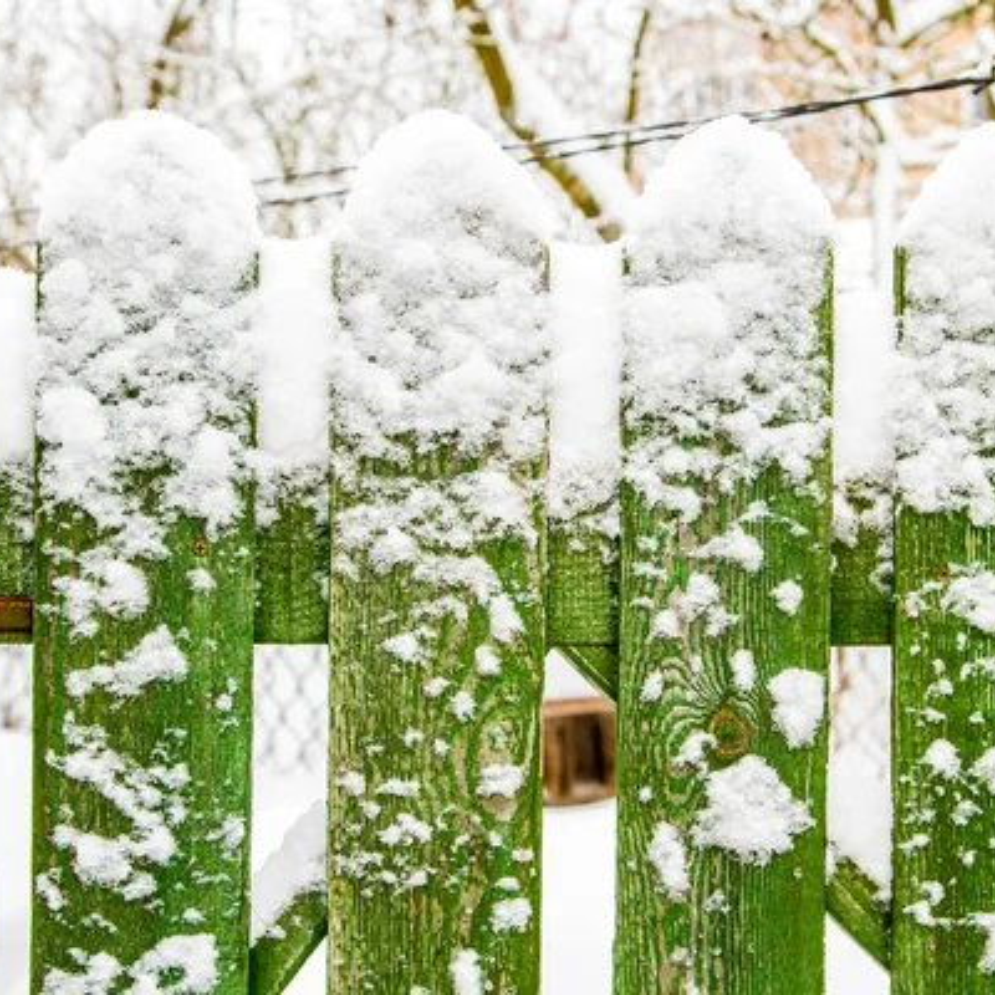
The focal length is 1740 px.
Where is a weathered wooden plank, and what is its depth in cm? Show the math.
Position in the image: (143, 563)
Opposite edges: (143, 988), (150, 115)
Size in pixels = √((150 − 143)² + (988 − 115)²) = 873 px
Actual size ≈ 41.0 cm
Distance from the camera = focal length × actual size ÷ size in pixels = 1740 × 41.0 ÷ 873 = 81.7 cm
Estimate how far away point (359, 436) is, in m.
0.815
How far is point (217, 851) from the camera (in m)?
0.818
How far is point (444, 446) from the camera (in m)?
0.819
